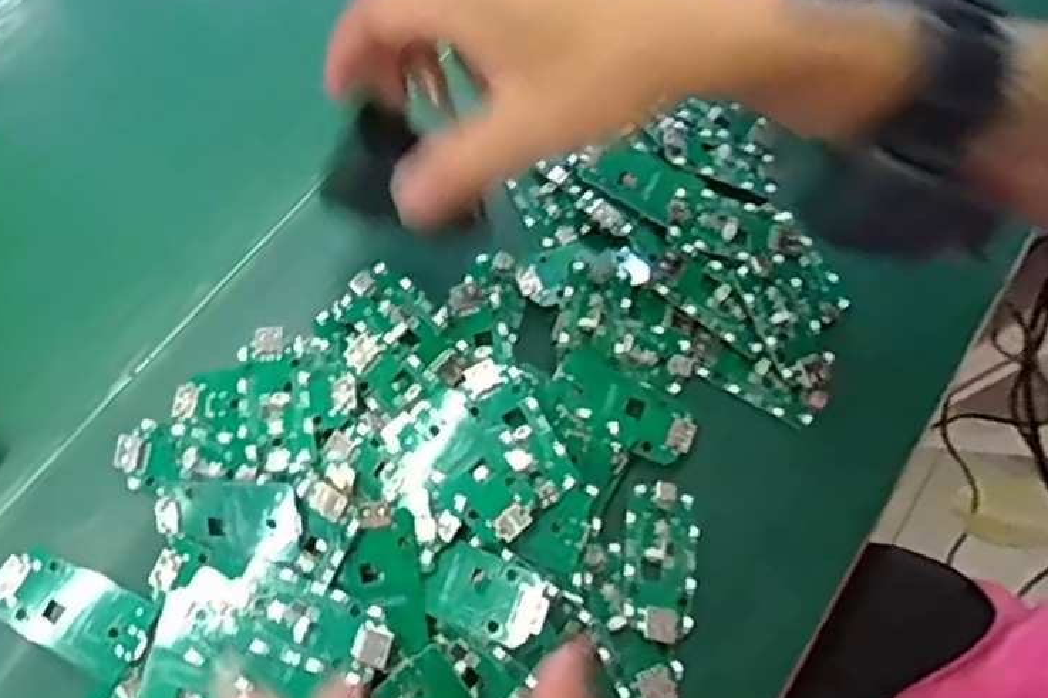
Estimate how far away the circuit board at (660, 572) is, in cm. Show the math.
Opposite edges: (666, 481), (660, 642)
Real span ≈ 6.8 cm
Apparent span = √((666 − 660)² + (642 − 481)²) = 161 px
Focal length ≈ 860 px
Distance from the camera = focal length × real span ÷ apparent span = 860 × 6.8 ÷ 161 = 36.3 cm
